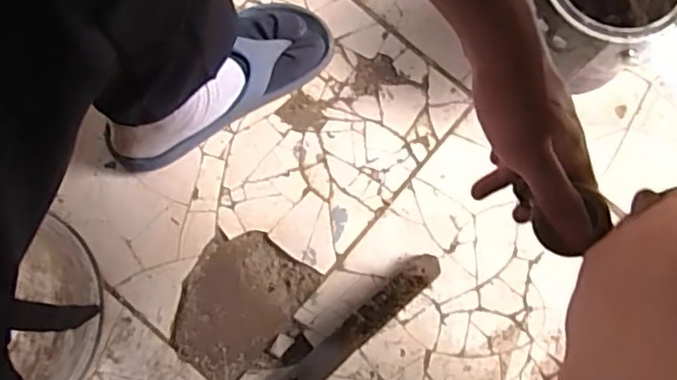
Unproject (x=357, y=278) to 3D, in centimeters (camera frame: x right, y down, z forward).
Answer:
(2.0, 9.2, 66.6)

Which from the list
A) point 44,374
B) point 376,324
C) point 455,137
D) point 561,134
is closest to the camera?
point 561,134

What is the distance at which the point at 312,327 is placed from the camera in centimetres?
66.0

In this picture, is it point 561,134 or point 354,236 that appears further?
point 354,236

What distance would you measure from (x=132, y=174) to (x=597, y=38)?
0.475m

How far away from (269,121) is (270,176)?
61 mm

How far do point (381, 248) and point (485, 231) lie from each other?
114 millimetres

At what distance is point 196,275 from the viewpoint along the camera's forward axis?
0.665 metres

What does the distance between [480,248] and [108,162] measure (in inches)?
15.69

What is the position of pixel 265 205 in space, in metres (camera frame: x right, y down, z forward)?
(-0.077, 0.016, 0.675)

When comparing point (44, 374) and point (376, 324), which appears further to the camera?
point (376, 324)

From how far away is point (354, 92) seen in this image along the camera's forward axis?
69.8 centimetres

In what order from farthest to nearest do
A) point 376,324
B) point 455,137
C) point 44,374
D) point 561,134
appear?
point 455,137 → point 376,324 → point 44,374 → point 561,134

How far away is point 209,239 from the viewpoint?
66.7cm

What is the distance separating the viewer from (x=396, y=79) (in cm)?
70.0

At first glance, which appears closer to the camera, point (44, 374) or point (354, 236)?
point (44, 374)

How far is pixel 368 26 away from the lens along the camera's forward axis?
704 mm

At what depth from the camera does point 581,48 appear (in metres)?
0.569

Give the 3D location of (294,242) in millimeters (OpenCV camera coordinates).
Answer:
(-46, 55, 674)

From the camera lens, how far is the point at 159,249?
0.658 m

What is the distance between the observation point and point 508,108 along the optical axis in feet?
1.099

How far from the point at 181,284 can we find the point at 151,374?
90 mm

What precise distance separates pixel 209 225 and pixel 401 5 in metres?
0.322
